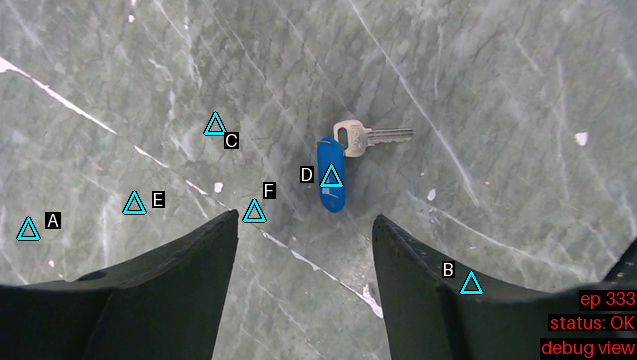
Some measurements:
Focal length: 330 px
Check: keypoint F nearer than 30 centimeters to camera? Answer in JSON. {"value": true}
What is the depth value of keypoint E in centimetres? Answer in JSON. {"value_cm": 21.7}
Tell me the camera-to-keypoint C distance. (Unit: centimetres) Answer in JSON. {"value_cm": 21.3}
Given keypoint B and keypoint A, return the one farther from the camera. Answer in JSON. {"value": "keypoint A"}
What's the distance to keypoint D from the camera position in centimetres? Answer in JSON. {"value_cm": 20.0}
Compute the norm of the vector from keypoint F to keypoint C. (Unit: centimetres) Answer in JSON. {"value_cm": 6.3}
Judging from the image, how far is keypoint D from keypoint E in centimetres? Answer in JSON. {"value_cm": 13.4}
